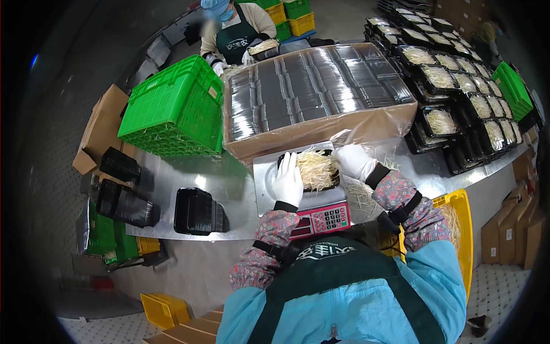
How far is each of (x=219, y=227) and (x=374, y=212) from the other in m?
0.633

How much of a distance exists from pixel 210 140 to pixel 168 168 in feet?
1.325

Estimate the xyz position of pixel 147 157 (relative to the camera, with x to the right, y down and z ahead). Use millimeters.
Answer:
(-1004, -96, 1033)

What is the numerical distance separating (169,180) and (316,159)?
83.7 centimetres

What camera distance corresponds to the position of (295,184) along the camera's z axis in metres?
0.477

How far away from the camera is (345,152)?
1.316ft

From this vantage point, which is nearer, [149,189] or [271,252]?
[271,252]

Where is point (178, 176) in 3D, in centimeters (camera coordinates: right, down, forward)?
(-56.7, 3.6, 85.3)

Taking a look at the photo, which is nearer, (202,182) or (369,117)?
(369,117)

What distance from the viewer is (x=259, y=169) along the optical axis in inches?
24.67

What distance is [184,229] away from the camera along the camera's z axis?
1.942 feet

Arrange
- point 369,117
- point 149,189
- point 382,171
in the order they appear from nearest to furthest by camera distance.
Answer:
point 382,171 → point 369,117 → point 149,189

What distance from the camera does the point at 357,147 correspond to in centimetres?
40.7

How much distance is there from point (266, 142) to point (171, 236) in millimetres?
711

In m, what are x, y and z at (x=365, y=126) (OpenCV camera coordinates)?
(0.297, -0.155, 0.566)

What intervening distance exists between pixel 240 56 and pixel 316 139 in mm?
807

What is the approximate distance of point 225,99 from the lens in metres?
0.676

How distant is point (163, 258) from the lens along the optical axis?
4.744 feet

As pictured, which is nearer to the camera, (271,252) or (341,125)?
(271,252)

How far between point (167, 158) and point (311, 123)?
0.898 metres

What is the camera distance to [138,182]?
0.932 meters

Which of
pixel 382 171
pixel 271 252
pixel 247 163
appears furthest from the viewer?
pixel 247 163

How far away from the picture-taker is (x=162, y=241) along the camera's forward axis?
1.516 metres
